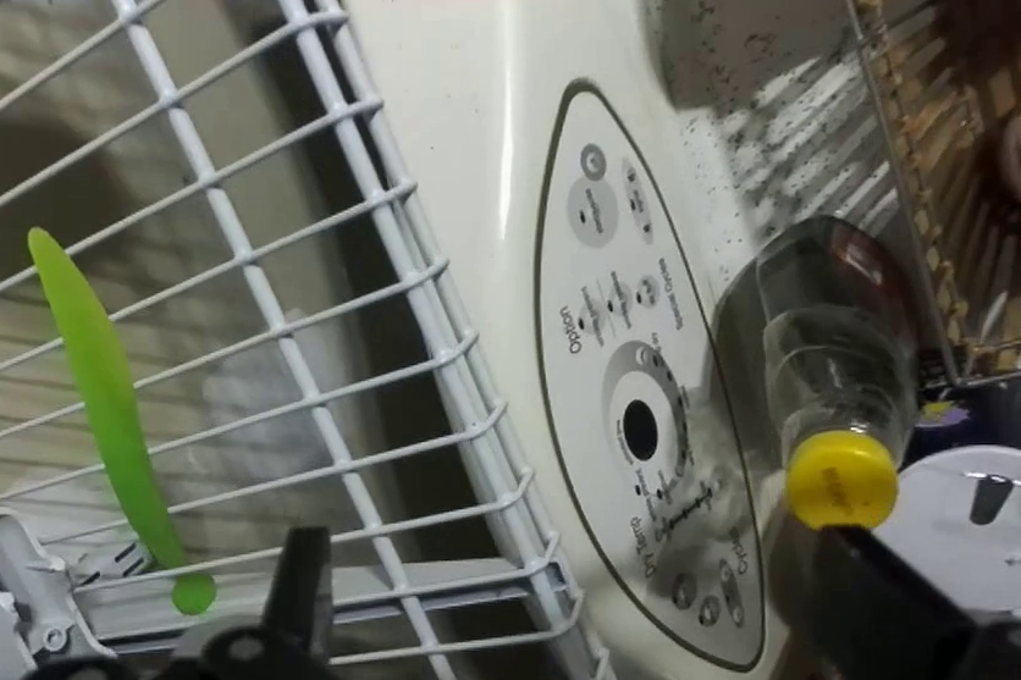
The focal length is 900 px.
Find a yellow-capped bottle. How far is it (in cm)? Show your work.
Pixel: (838, 337)
Edge pixels: (766, 378), (916, 366)
Size in pixels = √((916 − 766)² + (378 − 366)²) = 150 px
Actual size ≈ 6.5 cm
Distance from the camera = focal length × actual size ÷ size in pixels = 900 × 6.5 ÷ 150 = 39.0 cm
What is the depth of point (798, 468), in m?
0.308
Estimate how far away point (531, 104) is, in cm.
43.0
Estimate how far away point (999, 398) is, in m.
0.419
